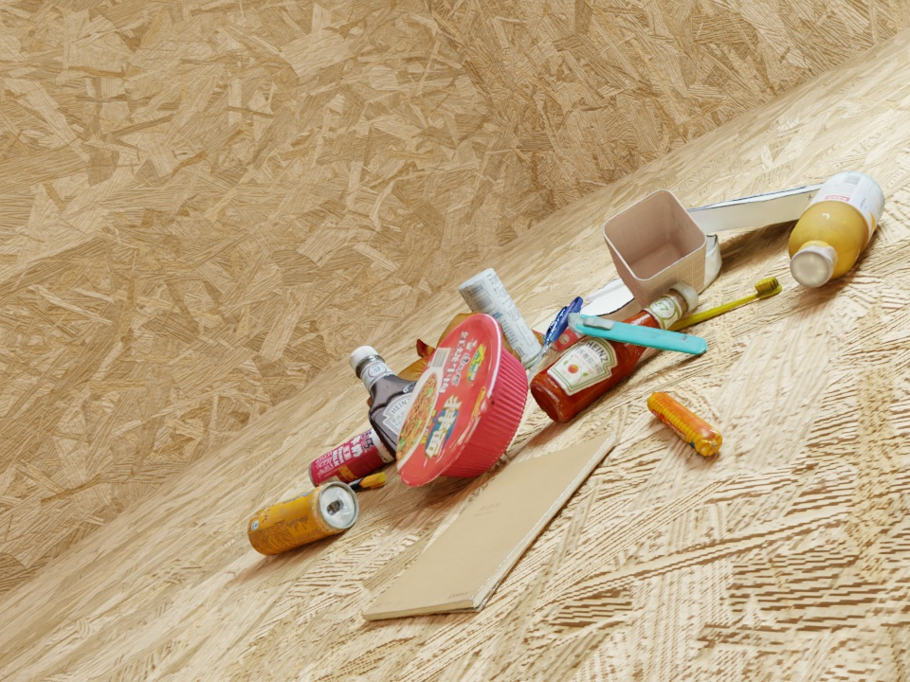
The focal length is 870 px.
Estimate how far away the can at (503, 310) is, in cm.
122.8
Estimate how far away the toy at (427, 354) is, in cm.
113.6
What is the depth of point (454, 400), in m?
0.873
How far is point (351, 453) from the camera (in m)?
1.149
